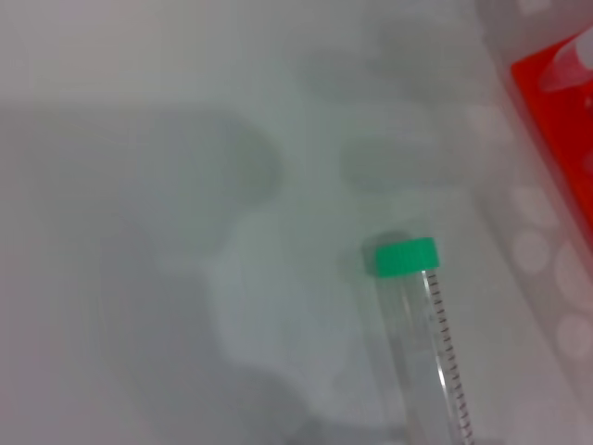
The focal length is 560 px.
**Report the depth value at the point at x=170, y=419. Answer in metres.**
0.179 m

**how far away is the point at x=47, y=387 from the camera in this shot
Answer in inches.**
6.8 in

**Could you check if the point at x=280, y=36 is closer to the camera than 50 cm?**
yes

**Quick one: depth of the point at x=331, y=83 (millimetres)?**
212 mm

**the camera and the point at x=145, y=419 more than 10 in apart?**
no

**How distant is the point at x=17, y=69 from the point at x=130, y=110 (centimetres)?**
3.7 cm

